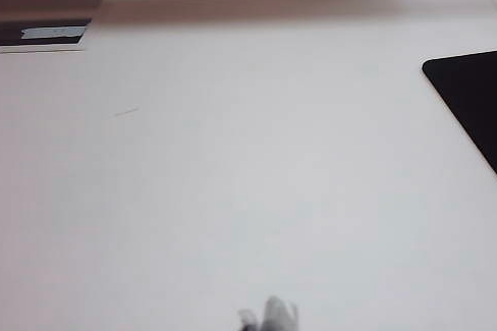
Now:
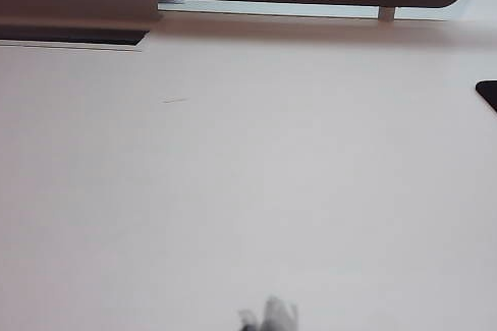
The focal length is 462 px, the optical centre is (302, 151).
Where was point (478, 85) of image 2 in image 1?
[424, 64]
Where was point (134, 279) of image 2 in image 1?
[109, 327]
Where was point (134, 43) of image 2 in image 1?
[76, 40]
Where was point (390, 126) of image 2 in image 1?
[341, 124]
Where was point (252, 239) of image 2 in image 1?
[214, 271]
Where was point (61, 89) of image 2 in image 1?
[7, 108]
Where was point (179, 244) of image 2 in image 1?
[147, 284]
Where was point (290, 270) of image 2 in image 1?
[252, 300]
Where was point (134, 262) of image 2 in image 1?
[106, 308]
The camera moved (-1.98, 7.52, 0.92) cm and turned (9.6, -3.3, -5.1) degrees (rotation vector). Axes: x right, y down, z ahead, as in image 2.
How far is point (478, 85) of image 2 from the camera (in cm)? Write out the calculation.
In image 1: (424, 64)
Lens distortion: small
Without the rotation = (424, 64) rotated by (-9.6, 3.3, 5.1) degrees = (455, 154)
Shift in y = 154 - 85 = 69 px
Pixels from centre = 154 - 151 = 3 px
Depth = (focal length · move down - pixels from centre · move ahead) / shift = (462 · 7.52 - 3 · 0.92) / 69 = (3474.24 - 2.76) / 69 = 3471.48 / 69 = 50.3 cm
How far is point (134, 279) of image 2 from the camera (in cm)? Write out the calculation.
In image 1: (109, 327)
Lens distortion: small
Without the rotation = (109, 327) rotated by (-9.6, 3.3, 5.1) degrees = (107, 398)
Shift in y = 398 - 279 = 119 px
Pixels from centre = 398 - 151 = 247 px
Depth = (focal length · move down - pixels from centre · move ahead) / shift = (462 · 7.52 - 247 · 0.92) / 119 = (3474.24 - 227.24) / 119 = 3247 / 119 = 27.3 cm
